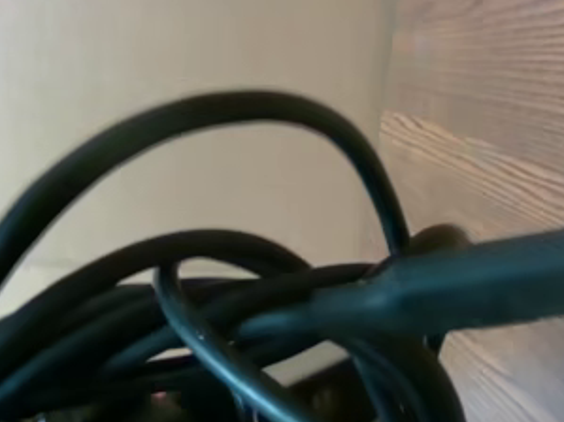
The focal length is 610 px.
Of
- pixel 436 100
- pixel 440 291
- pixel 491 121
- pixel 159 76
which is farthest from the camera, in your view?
pixel 159 76

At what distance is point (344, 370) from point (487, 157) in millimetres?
401

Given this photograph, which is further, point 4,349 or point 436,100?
point 436,100

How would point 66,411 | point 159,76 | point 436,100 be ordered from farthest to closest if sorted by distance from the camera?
point 159,76
point 436,100
point 66,411

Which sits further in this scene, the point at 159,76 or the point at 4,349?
the point at 159,76

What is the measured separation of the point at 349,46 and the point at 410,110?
137 millimetres

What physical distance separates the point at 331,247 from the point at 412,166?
8.00 inches

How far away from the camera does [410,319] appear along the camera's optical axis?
98mm

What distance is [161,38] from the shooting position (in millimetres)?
742

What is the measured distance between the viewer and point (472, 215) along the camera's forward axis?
55.3cm

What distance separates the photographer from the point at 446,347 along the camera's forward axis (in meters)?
0.586

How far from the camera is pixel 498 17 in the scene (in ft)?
1.738

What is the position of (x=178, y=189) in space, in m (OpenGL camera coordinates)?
(-0.136, 0.028, -0.794)

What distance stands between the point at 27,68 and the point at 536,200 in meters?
0.582

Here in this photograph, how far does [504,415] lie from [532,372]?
0.054 metres

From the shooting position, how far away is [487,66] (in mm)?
542

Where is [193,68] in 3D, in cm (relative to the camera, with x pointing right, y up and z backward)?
(-11.1, 17.6, -75.9)

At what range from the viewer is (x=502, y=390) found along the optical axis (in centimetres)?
49.2

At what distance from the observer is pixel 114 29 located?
28.70 inches

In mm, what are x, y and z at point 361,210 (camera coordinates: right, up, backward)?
(105, 1, -839)

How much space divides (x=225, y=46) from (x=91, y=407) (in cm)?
67.2

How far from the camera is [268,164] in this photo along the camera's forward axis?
80.6cm
